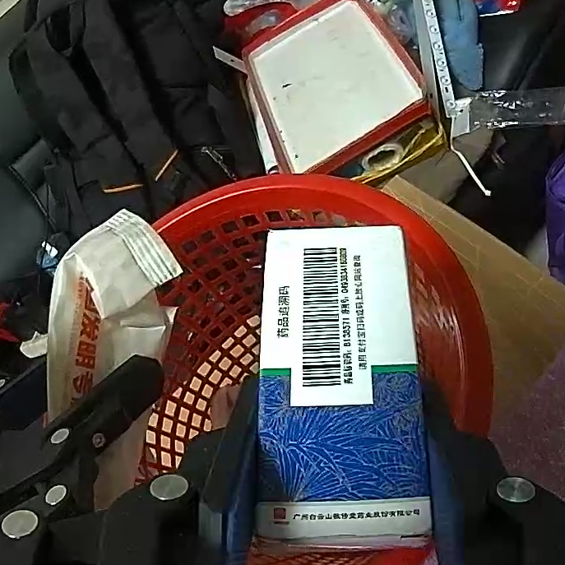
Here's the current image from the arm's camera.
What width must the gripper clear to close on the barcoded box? 3.4 cm
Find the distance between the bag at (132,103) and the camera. 63.2 cm
